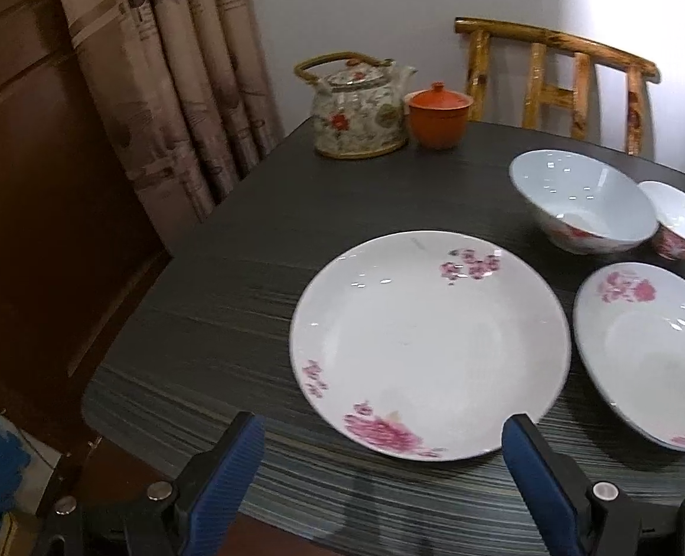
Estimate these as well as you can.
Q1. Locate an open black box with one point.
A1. I can't spot any open black box.

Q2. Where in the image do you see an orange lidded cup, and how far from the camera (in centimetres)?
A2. <439, 117>, 41 centimetres

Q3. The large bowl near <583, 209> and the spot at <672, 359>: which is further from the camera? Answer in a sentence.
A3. Between the large bowl near <583, 209> and the spot at <672, 359>, the greater distance from the camera belongs to the large bowl near <583, 209>.

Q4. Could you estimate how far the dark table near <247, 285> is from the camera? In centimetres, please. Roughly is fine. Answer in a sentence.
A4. Seen from the camera, the dark table near <247, 285> lies at a depth of 32 centimetres.

